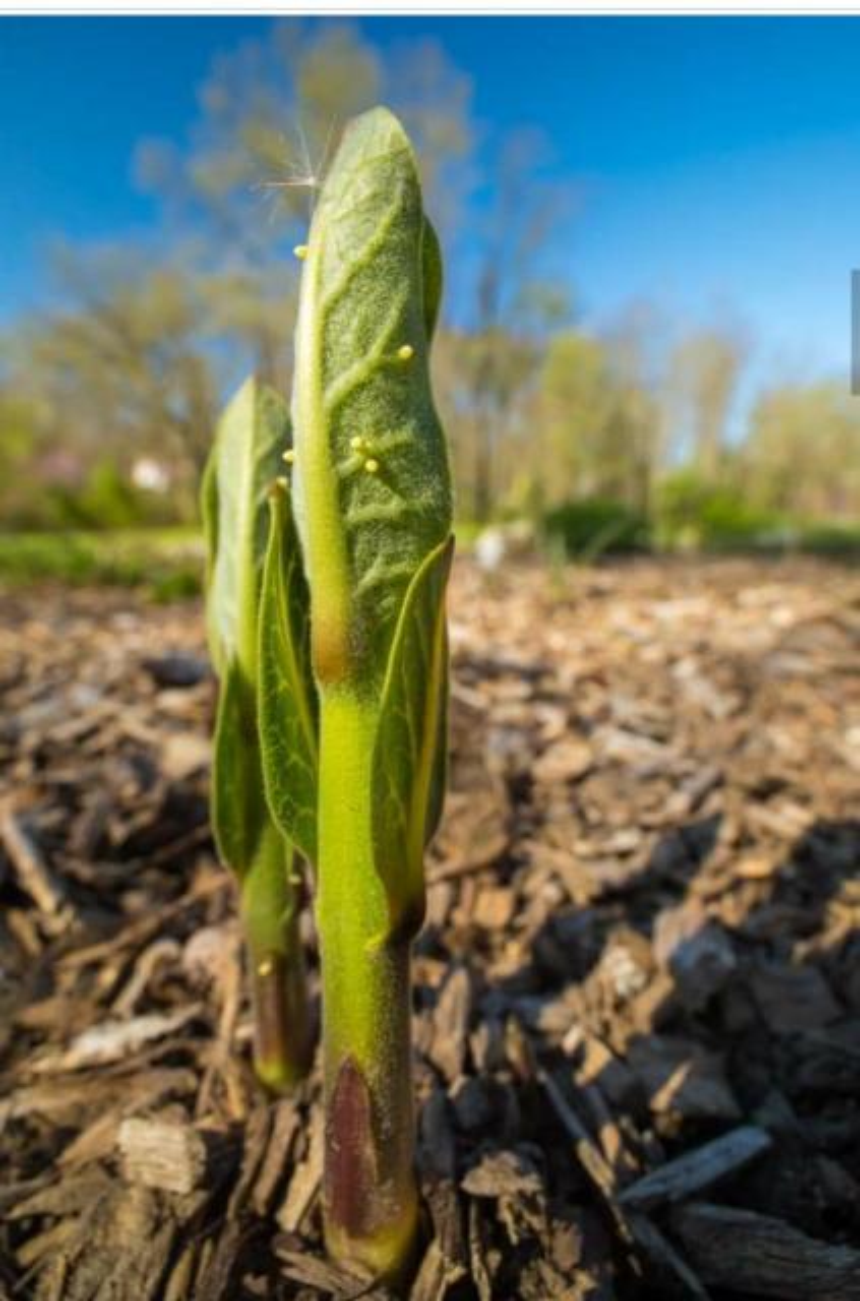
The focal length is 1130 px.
is the thick green stem at pixel column 362, row 1013 more distant from the lens than the spot at pixel column 33, row 1102
A. Yes B. No
B
i need the depth for the wood chip at pixel column 698, row 1167
A. 120 mm B. 506 mm C. 313 mm D. 194 mm
D
Estimate depth: the spot at pixel column 342, row 1045.
A. 155 mm B. 75 mm C. 318 mm D. 37 mm
A
In the actual world, the thick green stem at pixel column 362, row 1013 is how far from the green leaf at pixel column 366, row 401?
A. 168 mm B. 81 mm
B
Quick one: depth of the young milkweed plant at pixel column 360, row 661?
A. 141 mm B. 74 mm
A
What's the z-distance of the green leaf at pixel column 366, row 401 from the camera?
A. 133 mm B. 82 mm C. 50 mm
A
